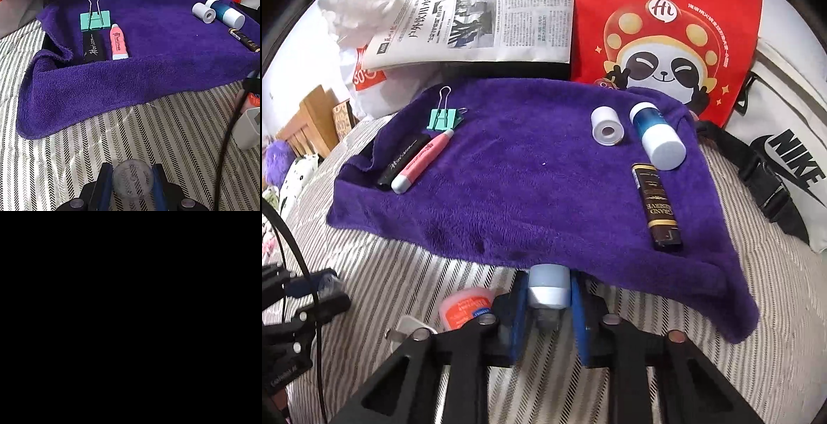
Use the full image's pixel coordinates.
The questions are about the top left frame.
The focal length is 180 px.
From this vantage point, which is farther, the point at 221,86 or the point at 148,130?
the point at 221,86

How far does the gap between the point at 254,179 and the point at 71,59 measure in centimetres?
19.9

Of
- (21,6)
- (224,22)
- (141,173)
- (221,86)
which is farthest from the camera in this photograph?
(224,22)

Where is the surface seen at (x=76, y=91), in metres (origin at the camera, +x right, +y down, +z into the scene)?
(-0.042, -0.012, 0.139)

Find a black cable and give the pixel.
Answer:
[235,113]

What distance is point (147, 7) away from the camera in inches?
11.07

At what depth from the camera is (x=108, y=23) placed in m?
0.234

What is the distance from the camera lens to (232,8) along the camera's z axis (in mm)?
253

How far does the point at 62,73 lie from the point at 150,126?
0.272 ft

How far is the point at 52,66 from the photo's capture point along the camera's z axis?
0.480 feet

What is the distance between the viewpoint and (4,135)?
14.0cm

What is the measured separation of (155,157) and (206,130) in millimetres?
53

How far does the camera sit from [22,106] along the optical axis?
0.135m

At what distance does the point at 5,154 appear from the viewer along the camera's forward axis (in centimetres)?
12.8

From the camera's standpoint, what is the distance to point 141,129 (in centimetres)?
14.6

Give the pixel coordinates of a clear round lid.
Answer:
(133,179)

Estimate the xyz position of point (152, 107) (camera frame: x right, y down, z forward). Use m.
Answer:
(0.020, 0.001, 0.159)

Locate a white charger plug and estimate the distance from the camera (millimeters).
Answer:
[252,129], 117 millimeters

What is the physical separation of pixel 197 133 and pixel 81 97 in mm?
101

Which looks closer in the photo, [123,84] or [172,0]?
[123,84]
